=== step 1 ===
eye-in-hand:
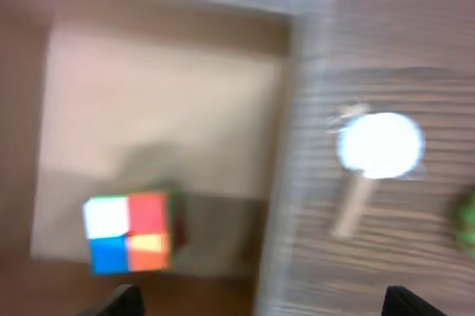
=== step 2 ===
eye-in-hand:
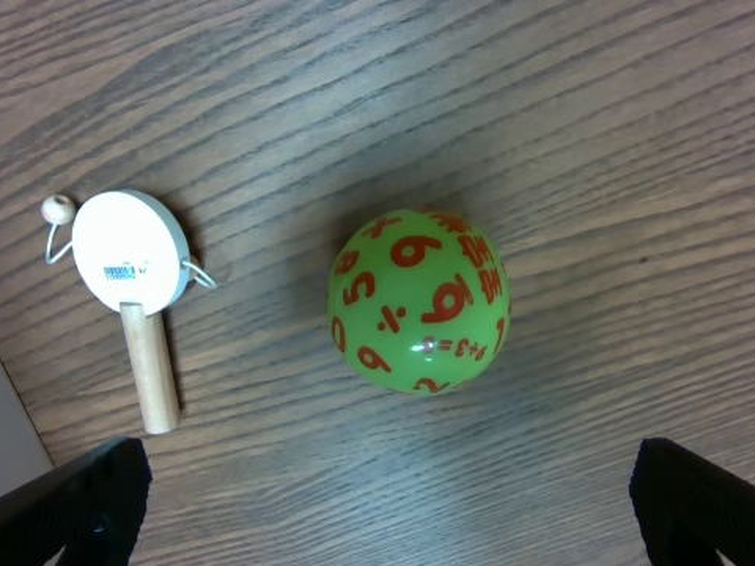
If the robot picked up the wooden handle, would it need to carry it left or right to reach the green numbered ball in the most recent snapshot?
right
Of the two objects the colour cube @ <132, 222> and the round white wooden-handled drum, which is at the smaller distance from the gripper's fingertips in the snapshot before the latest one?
the colour cube
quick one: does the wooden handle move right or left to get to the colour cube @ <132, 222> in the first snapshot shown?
left
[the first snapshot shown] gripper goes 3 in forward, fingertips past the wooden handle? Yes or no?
no
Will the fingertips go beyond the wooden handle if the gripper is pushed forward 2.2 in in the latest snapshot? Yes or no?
no
